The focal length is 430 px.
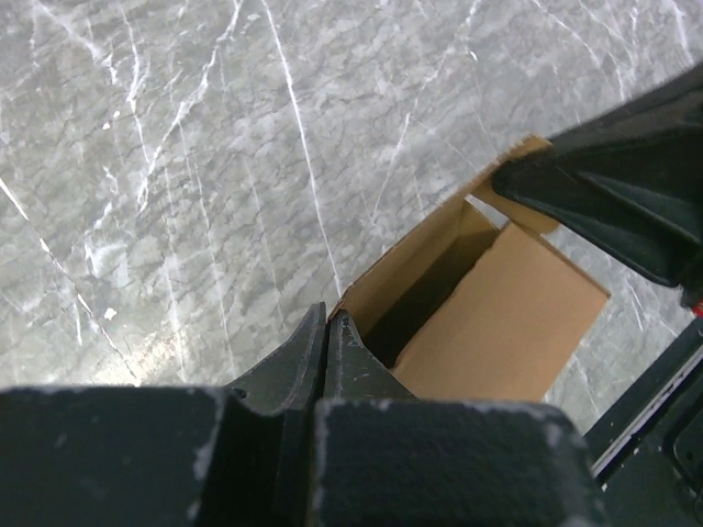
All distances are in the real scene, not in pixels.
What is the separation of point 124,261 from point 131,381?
7.2 centimetres

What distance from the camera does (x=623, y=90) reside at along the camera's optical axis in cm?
37.5

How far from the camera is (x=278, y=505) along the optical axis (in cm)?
6.0

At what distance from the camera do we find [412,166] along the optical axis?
1.038ft

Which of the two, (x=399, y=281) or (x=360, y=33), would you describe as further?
(x=360, y=33)

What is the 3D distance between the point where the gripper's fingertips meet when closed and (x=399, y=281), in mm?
66

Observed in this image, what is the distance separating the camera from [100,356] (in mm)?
250

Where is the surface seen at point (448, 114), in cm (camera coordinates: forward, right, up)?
(33.2, 7.6, 11.7)

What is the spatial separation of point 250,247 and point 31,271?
128 millimetres

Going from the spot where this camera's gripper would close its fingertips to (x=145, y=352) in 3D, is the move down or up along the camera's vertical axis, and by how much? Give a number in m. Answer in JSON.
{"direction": "down", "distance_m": 0.034}

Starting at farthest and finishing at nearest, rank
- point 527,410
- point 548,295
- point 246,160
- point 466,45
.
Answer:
1. point 466,45
2. point 246,160
3. point 548,295
4. point 527,410

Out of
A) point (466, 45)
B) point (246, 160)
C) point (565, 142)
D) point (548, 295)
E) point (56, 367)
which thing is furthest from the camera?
point (466, 45)

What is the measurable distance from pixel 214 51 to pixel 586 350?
0.35 meters

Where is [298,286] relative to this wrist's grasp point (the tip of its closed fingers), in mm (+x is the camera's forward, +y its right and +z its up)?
(133, -28, 5)

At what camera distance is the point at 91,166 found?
269mm

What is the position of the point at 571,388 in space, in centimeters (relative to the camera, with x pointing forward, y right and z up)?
(30.9, 16.1, -8.8)

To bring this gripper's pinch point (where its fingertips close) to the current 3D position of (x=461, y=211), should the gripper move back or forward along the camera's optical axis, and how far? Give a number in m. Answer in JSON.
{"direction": "forward", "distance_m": 0.059}

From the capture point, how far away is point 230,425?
3.9 centimetres

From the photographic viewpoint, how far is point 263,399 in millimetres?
72

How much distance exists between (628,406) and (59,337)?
0.39 meters

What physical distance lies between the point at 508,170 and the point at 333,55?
0.659 feet

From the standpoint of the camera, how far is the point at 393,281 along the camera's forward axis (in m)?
0.21

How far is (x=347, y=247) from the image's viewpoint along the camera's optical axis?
294mm

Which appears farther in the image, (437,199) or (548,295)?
(437,199)

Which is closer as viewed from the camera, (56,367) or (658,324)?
(56,367)

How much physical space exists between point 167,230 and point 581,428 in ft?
1.04

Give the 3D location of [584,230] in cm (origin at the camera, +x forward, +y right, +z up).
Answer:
(17.0, 9.3, 1.4)
